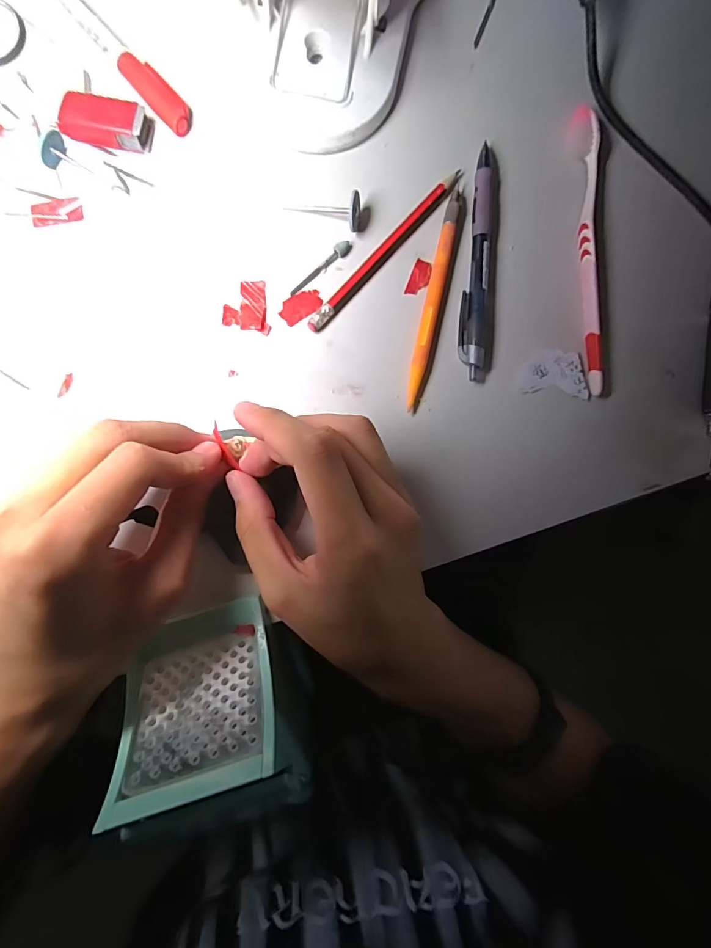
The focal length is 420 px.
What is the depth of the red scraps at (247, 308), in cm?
24.7
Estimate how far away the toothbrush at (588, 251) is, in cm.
25.4
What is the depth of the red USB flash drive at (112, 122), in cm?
23.8
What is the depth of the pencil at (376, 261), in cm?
25.1
